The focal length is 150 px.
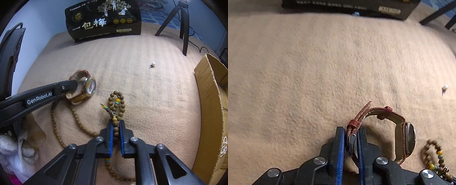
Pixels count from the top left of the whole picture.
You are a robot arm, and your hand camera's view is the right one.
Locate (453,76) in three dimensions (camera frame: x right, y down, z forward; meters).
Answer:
(0.200, -0.029, 0.215)

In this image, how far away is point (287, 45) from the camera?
163 mm

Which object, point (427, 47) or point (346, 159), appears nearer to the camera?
point (346, 159)

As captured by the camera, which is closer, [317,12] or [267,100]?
[267,100]

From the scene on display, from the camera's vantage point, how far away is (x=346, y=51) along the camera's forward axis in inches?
6.98

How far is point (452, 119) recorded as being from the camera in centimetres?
16.8

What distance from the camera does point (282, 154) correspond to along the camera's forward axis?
4.35 inches

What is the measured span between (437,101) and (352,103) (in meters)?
0.12

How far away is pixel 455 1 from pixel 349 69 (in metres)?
0.29

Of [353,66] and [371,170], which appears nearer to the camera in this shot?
[371,170]

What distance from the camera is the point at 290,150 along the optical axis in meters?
0.11

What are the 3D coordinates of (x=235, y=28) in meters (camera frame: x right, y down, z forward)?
(-0.152, -0.090, 0.158)

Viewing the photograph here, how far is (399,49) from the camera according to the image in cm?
20.5

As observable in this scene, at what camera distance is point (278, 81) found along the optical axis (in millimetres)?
140

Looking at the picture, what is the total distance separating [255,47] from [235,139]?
0.11 m

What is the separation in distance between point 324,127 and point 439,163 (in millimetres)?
138

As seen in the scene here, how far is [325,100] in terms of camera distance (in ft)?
0.47
